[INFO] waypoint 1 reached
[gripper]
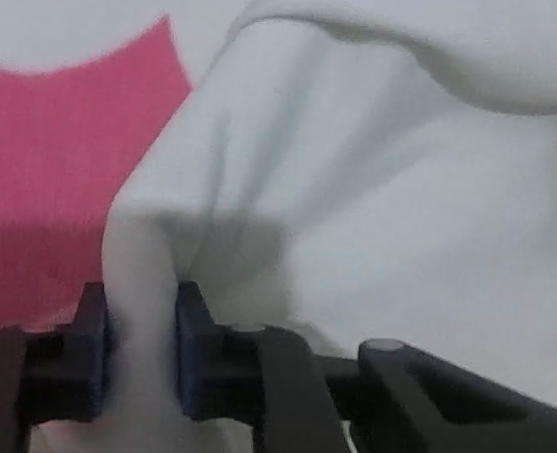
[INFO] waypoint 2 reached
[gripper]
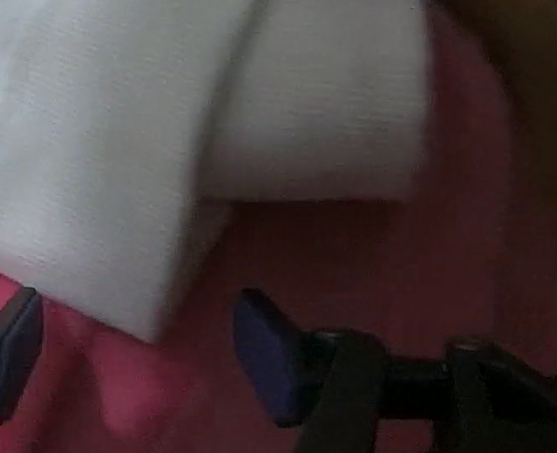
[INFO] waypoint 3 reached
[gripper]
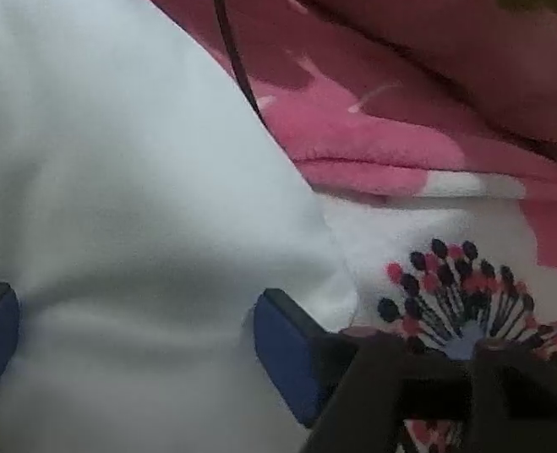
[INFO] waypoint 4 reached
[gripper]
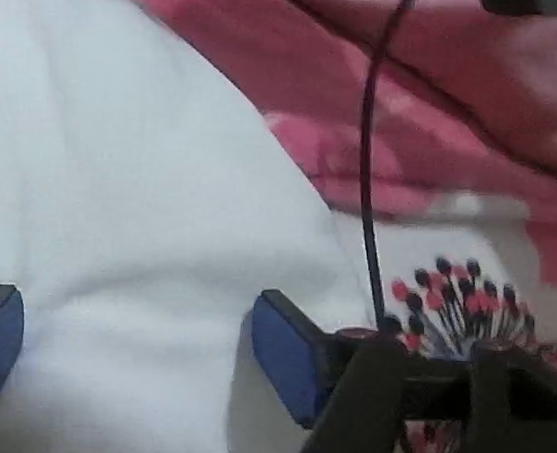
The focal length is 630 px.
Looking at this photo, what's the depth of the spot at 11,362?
12 cm
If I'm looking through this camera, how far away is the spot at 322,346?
12 cm
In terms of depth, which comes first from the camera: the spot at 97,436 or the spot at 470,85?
the spot at 97,436
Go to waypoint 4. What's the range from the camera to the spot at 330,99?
32 cm
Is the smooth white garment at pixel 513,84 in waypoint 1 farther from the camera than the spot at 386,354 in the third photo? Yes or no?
yes
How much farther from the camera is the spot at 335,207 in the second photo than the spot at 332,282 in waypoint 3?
5 cm
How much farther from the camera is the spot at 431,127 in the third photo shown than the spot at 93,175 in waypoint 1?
17 cm
